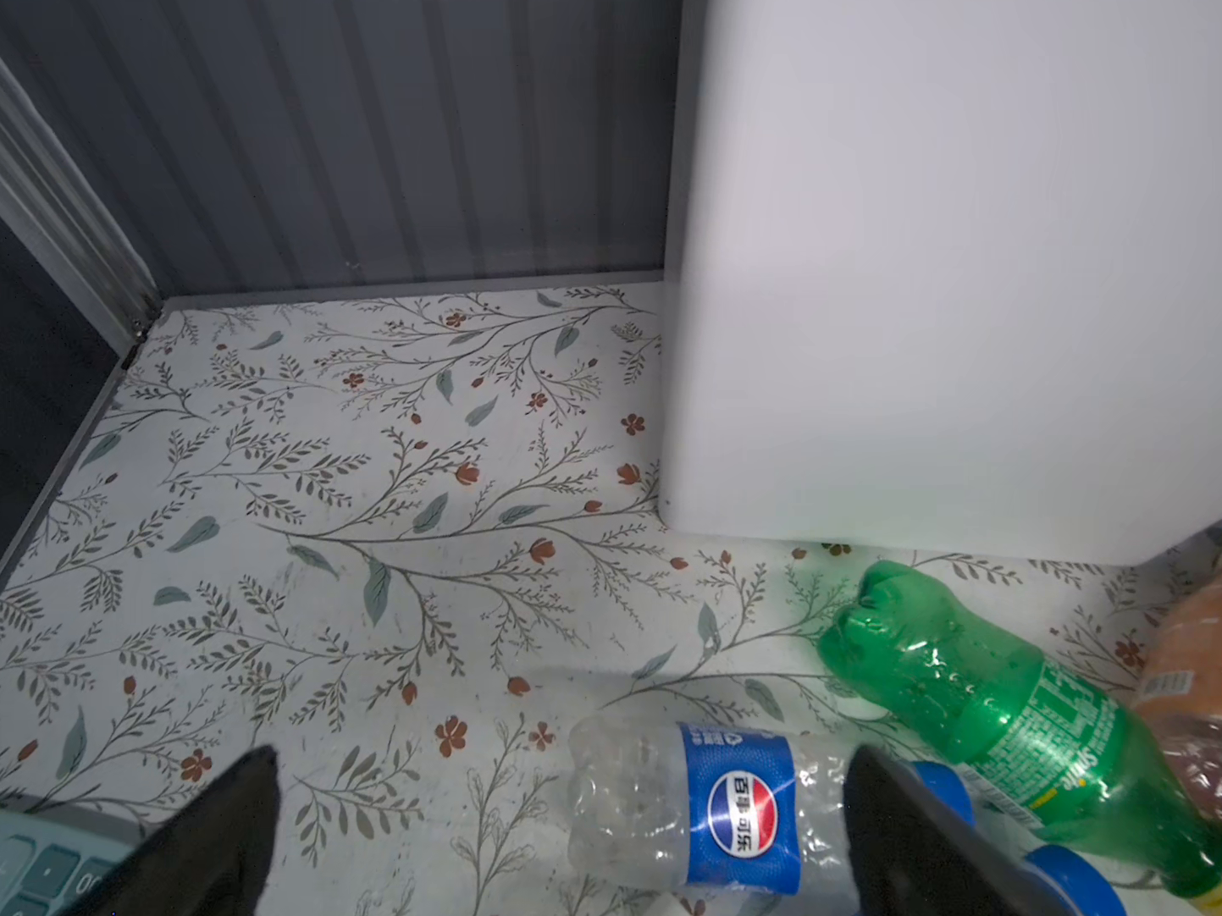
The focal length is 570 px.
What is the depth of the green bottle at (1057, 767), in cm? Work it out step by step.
Physical size ≈ 5.7 cm
Edges: (1021, 819), (1108, 695)
Size in pixels = sqrt((1108 - 1021)^2 + (819 - 695)^2) = 151 px
Distance from the camera = focal length * physical size / size in pixels = 570 * 5.7 / 151 = 21.5 cm
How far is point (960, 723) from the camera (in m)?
0.232
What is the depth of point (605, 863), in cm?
21.6
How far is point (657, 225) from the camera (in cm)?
48.8
